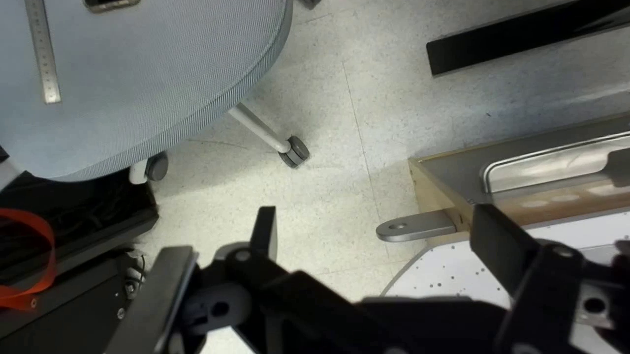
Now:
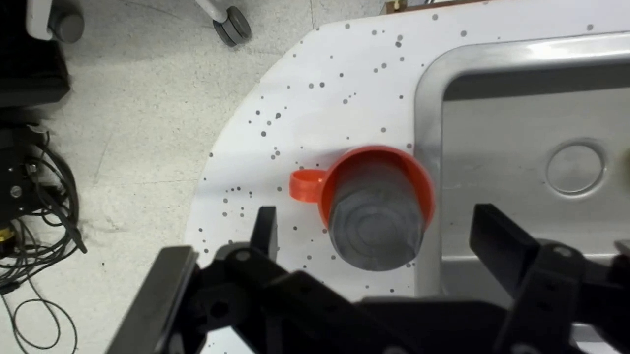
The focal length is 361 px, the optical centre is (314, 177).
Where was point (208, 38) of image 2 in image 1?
[273, 161]
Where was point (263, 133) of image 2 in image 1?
hidden
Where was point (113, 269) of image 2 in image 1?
out of view
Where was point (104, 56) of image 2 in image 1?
[185, 186]
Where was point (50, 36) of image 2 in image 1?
[145, 180]
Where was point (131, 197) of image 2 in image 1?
hidden
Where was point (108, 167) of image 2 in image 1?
hidden
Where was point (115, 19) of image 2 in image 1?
[194, 155]
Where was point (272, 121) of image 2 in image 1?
hidden
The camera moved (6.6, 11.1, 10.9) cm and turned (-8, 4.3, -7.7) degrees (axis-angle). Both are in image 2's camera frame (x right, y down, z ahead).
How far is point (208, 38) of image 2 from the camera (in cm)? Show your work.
Match in image 1: (273, 161)
Lens distortion: small
Corrected for the turn = (273, 161) rotated by (8, -4.3, 7.7) degrees = (250, 102)
Disparity in y = 102 - 38 = 64 px
Pixels from centre = 102 - 177 = -75 px
Depth = (focal length * move down - pixels from centre * move ahead) / disparity = (361 * 11.1 - (-75) * 10.9) / 64 = (4007.1 - (-817.5)) / 64 = 4824.6 / 64 = 75.4 cm
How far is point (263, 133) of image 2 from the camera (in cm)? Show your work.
Match in image 1: hidden, so can't triangulate
Depth ≈ 22.2 cm
